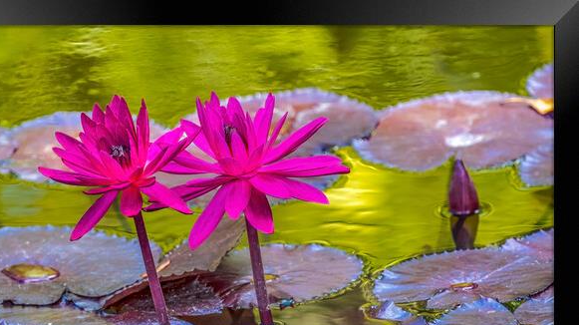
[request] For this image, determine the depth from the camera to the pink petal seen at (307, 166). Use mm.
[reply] 1306 mm
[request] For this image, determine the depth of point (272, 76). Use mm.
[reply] 1506 mm
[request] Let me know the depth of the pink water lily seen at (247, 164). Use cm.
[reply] 129.3 cm
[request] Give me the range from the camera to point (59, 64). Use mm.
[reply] 1480 mm
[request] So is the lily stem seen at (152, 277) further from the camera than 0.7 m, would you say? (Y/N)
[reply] Y
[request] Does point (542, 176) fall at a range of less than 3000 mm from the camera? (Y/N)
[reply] Y
